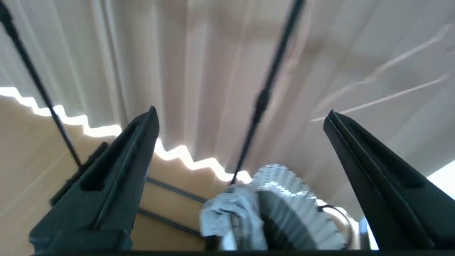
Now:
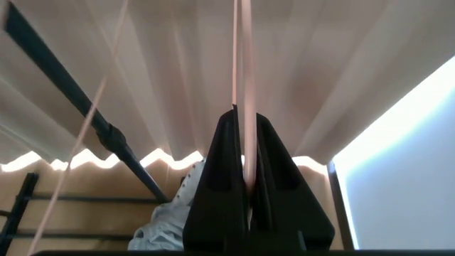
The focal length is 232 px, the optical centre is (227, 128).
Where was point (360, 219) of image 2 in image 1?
out of view
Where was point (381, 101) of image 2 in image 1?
[423, 155]
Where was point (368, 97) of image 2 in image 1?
[411, 149]
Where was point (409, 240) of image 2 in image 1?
out of view
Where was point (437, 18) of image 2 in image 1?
out of view
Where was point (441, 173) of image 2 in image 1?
out of view
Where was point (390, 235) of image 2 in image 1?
out of view
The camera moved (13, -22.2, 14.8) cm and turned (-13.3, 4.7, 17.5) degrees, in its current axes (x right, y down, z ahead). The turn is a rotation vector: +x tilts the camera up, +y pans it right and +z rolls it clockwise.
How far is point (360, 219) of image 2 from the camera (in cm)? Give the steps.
In image 1: out of view, so can't triangulate
Depth by eye ≈ 87.1 cm
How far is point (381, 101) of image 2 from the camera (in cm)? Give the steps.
In image 1: (423, 155)
Lens distortion: small
Without the rotation = (423, 155) rotated by (13.3, -4.7, -17.5) degrees = (389, 46)
Disparity in y = 46 - 101 = -55 px
Pixels from centre = 46 - 128 = -82 px
Depth = (focal length × move down - pixels from centre × move ahead) / disparity = (232 × (-22.2) - (-82) × 14.8) / (-55) = (-5150.4 - (-1213.6)) / (-55) = -3936.8 / (-55) = 71.6 cm
